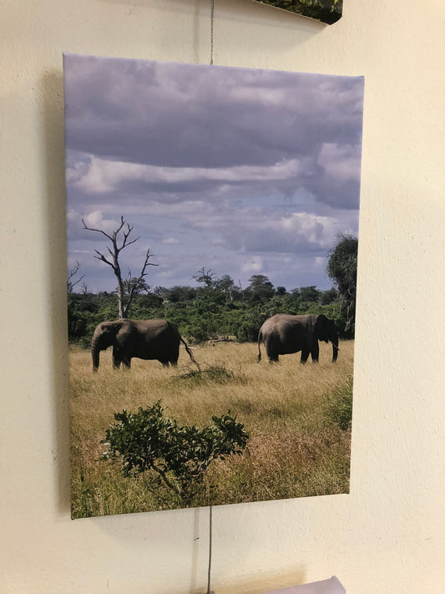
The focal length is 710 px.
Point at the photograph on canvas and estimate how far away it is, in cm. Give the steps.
Position in the image: (210, 281)
Endpoints: (207, 502), (210, 68)
Apparent size = √((210 − 207)² + (502 − 68)²) = 434 px
Physical size ≈ 59.0 cm
Distance = focal length × physical size / apparent size = 710 × 59.0 / 434 = 96.5 cm
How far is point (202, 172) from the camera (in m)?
0.96
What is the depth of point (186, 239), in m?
0.96
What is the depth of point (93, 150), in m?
0.92
